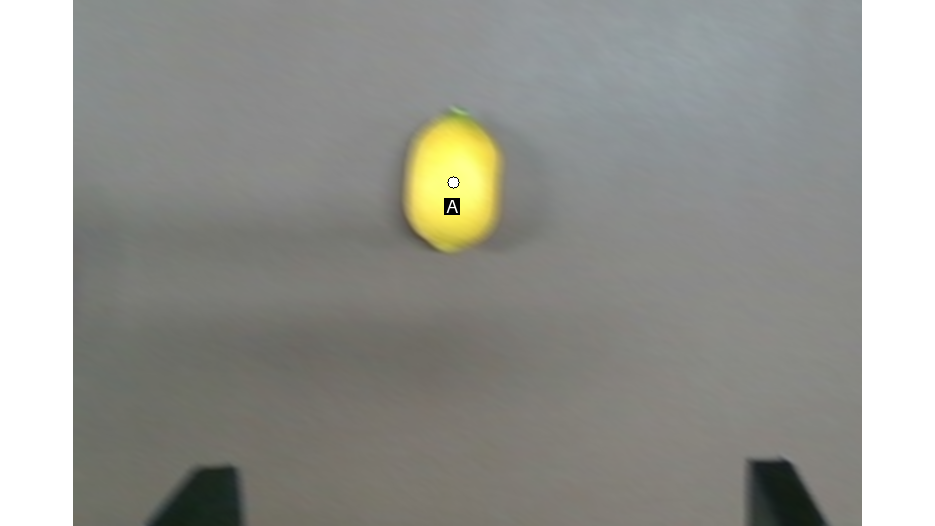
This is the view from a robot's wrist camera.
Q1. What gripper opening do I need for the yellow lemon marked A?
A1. Side to side, the width of the yellow lemon marked A is about 2.3 in.

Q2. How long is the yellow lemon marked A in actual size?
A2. The estimated length of the yellow lemon marked A is 3.5 in.

